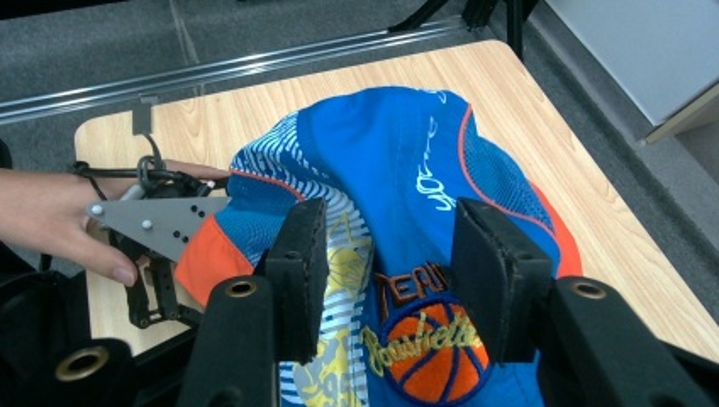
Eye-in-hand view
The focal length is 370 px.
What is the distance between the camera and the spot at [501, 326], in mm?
Around 74 millimeters.
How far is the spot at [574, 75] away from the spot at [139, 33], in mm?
Around 1605 millimeters.
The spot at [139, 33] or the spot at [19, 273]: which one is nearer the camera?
The spot at [19, 273] sits closer.
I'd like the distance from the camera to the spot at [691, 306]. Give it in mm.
Its depth is about 405 millimeters.
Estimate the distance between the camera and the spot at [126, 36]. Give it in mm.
Roughly 1283 millimeters from the viewpoint.
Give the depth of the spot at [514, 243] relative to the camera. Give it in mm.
Estimated at 75 millimeters.
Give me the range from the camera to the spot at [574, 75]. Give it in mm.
The camera is 1401 millimeters from the spot at [574, 75].
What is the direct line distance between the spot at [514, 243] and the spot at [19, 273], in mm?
They're about 571 millimeters apart.
